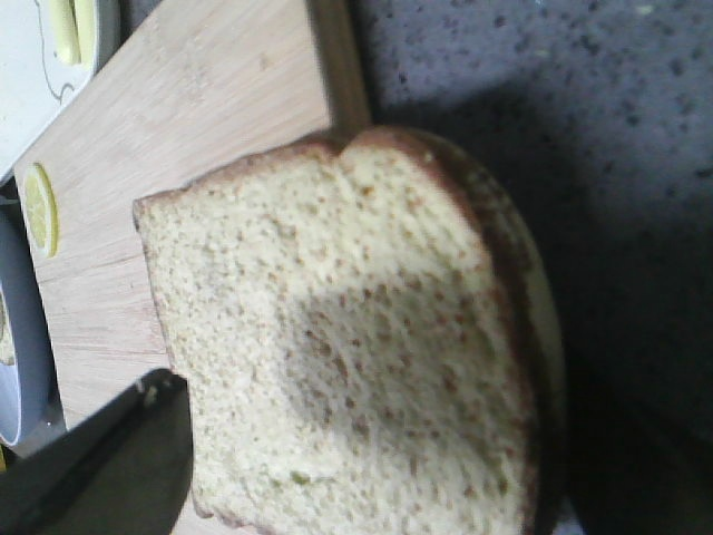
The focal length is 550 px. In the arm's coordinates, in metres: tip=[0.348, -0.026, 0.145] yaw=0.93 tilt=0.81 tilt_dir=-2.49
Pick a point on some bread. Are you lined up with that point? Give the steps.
Bread: pixel (354, 307)
Going straight down, the gripper lands at: (377, 400)
Error right in the image ~ -0.005 m
Error up in the image ~ 0.020 m
Image right, in the arm's axes = (cos(yaw), sin(yaw)) = (cos(0.93), sin(0.93)) = (0.598, 0.802)
Image up, in the arm's axes = (-sin(yaw), cos(yaw)) = (-0.802, 0.598)
Move = error right * image right + error up * image up = -0.005 * (0.598, 0.802) + 0.020 * (-0.802, 0.598) = (-0.019, 0.008) m
New position = tip + move = (0.348, -0.026) + (-0.019, 0.008) = (0.329, -0.018) m
Distance to move = sqrt((-0.019)**2 + 0.008**2) = 0.021 m
Lined up (within 0.02 m)? 0.021 >= 0.02, so no
